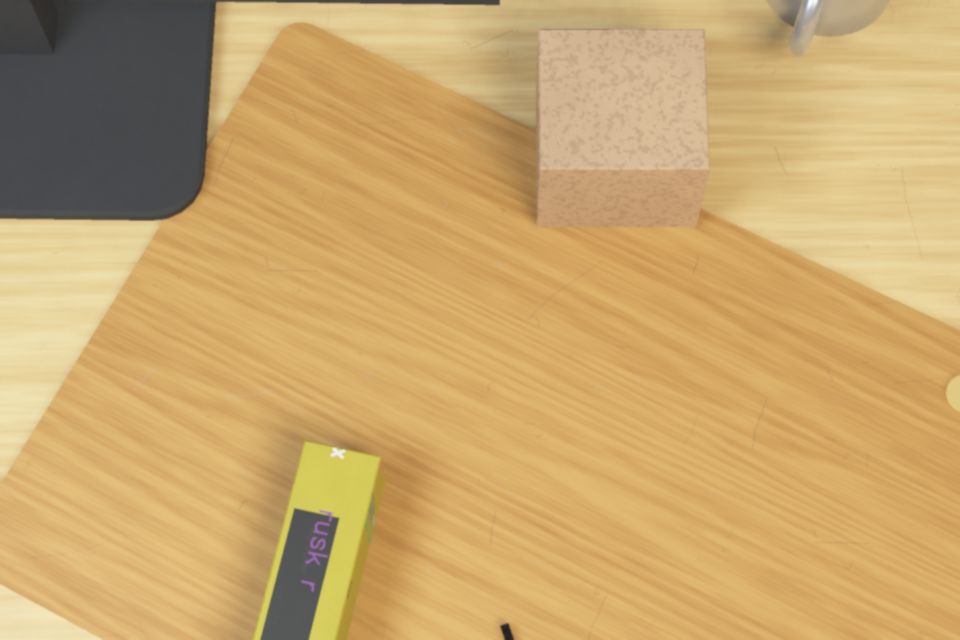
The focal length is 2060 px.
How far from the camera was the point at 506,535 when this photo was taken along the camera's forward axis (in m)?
1.01

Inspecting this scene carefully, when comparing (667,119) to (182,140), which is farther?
(182,140)

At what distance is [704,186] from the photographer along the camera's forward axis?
3.309 ft

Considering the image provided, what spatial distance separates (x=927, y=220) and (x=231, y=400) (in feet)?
1.21

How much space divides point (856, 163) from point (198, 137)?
343mm

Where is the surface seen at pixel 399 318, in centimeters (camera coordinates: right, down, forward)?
(-4.1, -0.1, 104.4)

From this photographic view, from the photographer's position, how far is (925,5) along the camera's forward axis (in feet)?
3.62

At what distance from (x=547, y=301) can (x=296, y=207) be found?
13.9 centimetres

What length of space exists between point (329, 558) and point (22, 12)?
1.056 ft

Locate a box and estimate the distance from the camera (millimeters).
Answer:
(621,127), 996 millimeters

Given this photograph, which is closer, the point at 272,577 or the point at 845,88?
the point at 272,577

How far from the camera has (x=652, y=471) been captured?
3.336 feet

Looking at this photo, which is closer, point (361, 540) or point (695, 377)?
point (361, 540)

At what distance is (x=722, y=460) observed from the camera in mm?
1018

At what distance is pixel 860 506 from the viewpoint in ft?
3.31

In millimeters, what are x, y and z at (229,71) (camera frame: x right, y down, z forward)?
(-133, -132, 1094)

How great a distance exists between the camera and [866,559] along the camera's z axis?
1.00 metres

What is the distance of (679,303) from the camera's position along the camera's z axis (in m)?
1.05
